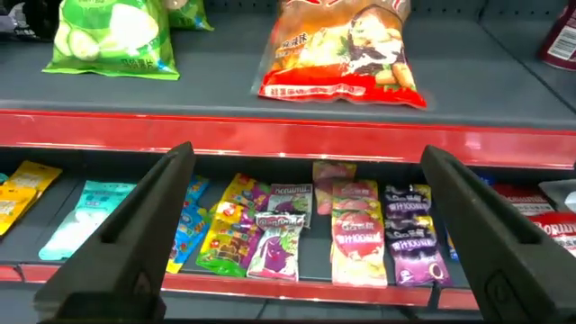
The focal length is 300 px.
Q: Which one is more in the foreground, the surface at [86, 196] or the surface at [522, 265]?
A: The surface at [522, 265]
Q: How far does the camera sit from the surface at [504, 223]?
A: 88 mm
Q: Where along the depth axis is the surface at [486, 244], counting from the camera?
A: 88 mm
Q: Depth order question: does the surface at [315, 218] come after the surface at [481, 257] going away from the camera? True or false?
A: True
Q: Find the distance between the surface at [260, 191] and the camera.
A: 742 mm
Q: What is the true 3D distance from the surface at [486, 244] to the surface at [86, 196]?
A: 802 mm
